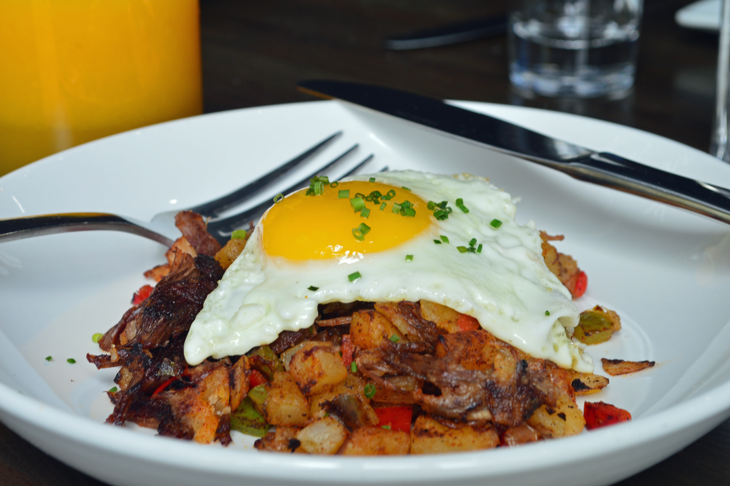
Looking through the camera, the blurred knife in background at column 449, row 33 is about 544 millimetres away.
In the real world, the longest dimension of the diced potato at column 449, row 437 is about 19 millimetres.
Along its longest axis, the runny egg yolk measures 44 millimetres.
